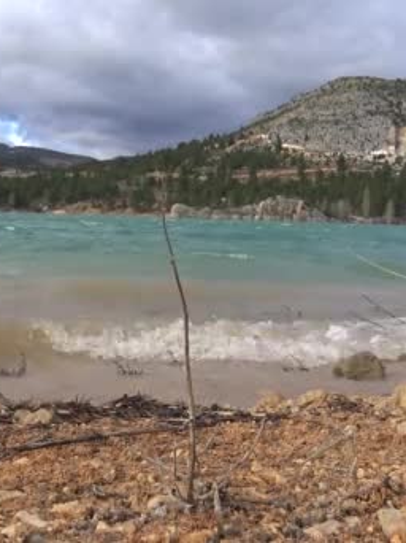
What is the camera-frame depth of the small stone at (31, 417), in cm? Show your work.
Opposite edges: (13, 418), (54, 415)
True span parallel to the image plane ≈ 26.7 cm
Span in the image = sqrt((54 - 13)^2 + (418 - 415)^2) = 41 px
Focal length ≈ 770 px
Depth = focal length * true span / span in the image = 770 * 26.7 / 41 = 501.4 cm
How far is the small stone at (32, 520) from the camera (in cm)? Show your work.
Opposite edges: (16, 513), (48, 528)
True span parallel to the image plane ≈ 13.0 cm
Span in the image = sqrt((48 - 16)^2 + (528 - 513)^2) = 35 px
Depth = focal length * true span / span in the image = 770 * 13.0 / 35 = 286.0 cm
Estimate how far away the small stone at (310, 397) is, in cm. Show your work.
Opposite edges: (295, 401), (328, 393)
True span parallel to the image plane ≈ 27.4 cm
Span in the image = sqrt((328 - 295)^2 + (401 - 393)^2) = 34 px
Depth = focal length * true span / span in the image = 770 * 27.4 / 34 = 620.5 cm
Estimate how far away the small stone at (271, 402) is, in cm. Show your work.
Opposite edges: (255, 402), (286, 402)
True span parallel to the image plane ≈ 25.6 cm
Span in the image = 286 - 255 = 31 px
Depth = focal length * true span / span in the image = 770 * 25.6 / 31 = 635.9 cm
